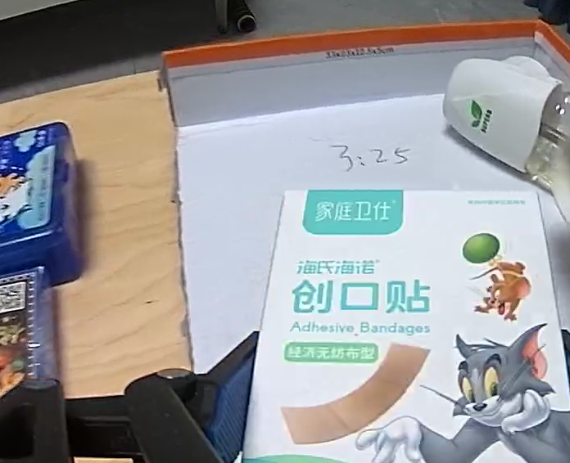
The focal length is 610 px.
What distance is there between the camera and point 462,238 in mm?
142

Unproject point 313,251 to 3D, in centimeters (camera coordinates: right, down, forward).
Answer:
(0.7, 0.5, 14.7)

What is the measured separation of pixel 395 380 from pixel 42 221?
19.1 centimetres

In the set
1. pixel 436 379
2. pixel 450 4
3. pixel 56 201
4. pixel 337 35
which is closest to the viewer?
pixel 436 379

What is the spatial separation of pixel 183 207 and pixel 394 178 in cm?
10.7

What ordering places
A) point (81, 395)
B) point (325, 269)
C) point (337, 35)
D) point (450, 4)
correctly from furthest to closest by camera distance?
point (450, 4) → point (337, 35) → point (81, 395) → point (325, 269)

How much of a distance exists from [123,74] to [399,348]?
3.606ft

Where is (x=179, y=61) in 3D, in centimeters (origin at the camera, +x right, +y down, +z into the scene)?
(-5.9, -9.0, 31.8)

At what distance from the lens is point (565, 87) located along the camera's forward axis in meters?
0.302

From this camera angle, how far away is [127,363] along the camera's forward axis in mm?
242

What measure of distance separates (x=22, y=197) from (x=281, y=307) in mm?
183

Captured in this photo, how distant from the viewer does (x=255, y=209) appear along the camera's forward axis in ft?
0.973

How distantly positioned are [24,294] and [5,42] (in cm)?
122.2

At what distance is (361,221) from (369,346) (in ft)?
0.118

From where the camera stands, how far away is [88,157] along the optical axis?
33.7 cm

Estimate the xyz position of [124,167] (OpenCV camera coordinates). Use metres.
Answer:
(-0.090, -0.034, 0.329)

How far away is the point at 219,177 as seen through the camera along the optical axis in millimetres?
314

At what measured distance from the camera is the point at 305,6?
1285mm

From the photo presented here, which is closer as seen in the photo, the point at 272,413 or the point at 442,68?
the point at 272,413

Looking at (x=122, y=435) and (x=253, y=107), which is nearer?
(x=122, y=435)

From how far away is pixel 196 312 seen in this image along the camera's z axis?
0.842 feet

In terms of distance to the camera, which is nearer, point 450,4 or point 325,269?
point 325,269

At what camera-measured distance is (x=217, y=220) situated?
11.57 inches
